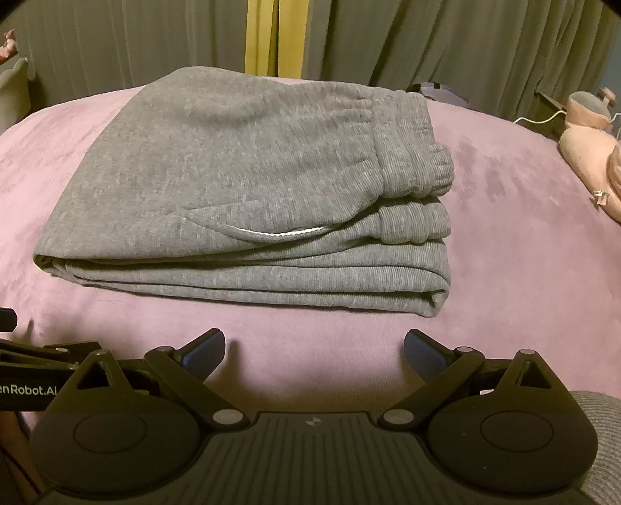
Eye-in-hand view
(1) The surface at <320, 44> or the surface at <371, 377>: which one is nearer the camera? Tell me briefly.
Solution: That's the surface at <371, 377>.
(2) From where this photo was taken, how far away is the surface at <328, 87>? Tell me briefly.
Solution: Depth: 22.1 centimeters.
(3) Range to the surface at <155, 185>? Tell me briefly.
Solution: The camera is 19.5 centimeters from the surface at <155, 185>.
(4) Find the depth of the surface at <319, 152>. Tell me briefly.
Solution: Maybe 17.8 centimeters.
